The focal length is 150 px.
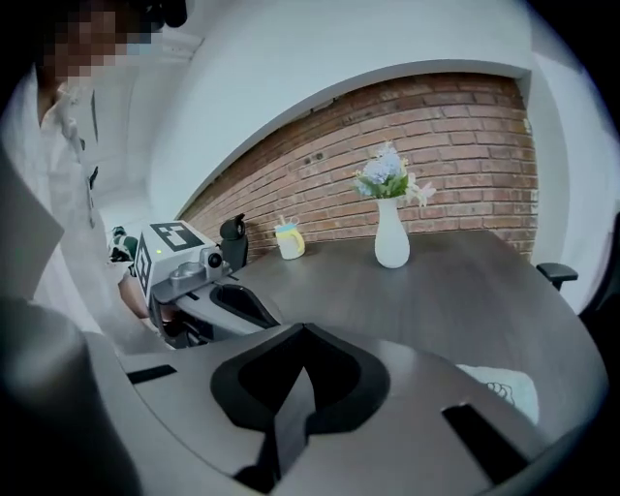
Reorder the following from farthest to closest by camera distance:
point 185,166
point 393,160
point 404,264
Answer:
point 185,166
point 404,264
point 393,160

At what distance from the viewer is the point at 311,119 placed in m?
0.57

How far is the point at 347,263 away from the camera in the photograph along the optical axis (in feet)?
1.69

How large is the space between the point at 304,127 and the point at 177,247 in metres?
0.80

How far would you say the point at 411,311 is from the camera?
247 mm

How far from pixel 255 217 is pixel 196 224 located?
1231 millimetres

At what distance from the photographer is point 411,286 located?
0.31 meters

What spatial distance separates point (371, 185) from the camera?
32.1 cm

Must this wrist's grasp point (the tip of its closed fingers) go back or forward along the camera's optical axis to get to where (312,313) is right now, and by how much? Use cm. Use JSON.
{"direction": "forward", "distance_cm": 22.9}

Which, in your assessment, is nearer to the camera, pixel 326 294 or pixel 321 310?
pixel 321 310

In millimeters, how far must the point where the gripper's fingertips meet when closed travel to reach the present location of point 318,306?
261

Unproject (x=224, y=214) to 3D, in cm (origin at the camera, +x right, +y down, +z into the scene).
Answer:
(-75.6, -35.1, 121.8)

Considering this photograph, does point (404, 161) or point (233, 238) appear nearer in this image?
point (404, 161)

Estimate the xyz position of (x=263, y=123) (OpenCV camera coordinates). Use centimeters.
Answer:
(-21.1, -62.7, 55.7)

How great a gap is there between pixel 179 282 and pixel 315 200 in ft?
2.42

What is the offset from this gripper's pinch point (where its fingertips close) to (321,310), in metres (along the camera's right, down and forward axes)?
(0.042, 0.086, 0.230)

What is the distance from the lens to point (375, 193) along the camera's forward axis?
13.35 inches

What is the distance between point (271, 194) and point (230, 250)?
478 millimetres

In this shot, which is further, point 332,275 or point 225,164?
point 225,164

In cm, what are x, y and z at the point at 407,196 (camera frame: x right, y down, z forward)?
(24.6, -13.8, 30.3)

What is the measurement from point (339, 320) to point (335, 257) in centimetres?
33.1

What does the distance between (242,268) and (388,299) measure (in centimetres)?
73.7

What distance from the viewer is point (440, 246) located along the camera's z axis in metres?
0.41

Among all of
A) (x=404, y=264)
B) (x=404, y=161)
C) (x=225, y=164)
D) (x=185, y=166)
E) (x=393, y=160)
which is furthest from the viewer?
(x=185, y=166)

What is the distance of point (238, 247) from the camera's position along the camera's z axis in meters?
0.89

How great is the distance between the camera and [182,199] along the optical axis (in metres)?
1.27

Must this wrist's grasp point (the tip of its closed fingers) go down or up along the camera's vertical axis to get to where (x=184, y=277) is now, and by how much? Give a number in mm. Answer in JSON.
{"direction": "up", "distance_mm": 28}
